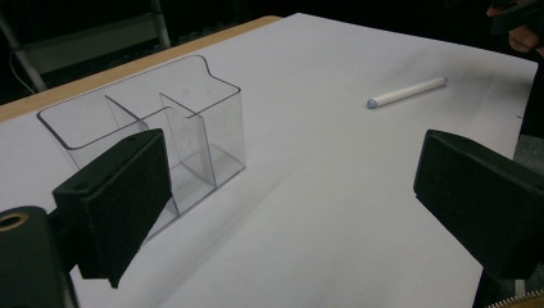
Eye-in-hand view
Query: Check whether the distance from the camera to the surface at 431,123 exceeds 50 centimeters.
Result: No
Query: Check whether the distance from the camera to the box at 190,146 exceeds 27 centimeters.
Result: No
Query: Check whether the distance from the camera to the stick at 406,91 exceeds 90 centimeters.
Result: No
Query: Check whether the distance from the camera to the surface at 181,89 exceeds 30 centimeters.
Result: No
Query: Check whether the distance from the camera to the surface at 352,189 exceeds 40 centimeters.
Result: No
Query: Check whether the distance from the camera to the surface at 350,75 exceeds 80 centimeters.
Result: No
